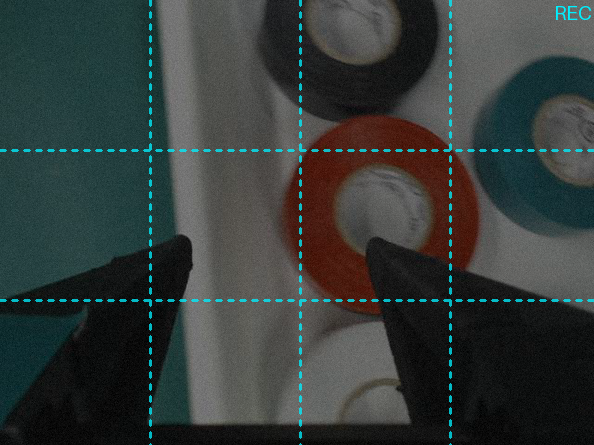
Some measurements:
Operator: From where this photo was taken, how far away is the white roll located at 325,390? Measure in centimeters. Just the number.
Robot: 21.0
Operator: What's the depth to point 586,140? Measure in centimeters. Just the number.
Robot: 25.8
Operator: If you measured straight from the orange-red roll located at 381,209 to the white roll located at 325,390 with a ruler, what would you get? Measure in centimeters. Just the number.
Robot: 7.6
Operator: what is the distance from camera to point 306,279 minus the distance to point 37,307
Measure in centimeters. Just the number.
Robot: 12.7
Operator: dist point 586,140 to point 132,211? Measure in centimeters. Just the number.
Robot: 19.2
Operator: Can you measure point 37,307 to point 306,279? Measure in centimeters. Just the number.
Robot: 13.5
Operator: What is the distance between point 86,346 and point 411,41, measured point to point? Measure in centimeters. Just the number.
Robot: 18.9
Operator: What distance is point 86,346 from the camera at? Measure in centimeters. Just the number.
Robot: 9.0
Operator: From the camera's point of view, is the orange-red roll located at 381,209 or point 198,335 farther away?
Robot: orange-red roll located at 381,209
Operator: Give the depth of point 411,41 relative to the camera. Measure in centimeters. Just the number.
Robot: 23.7
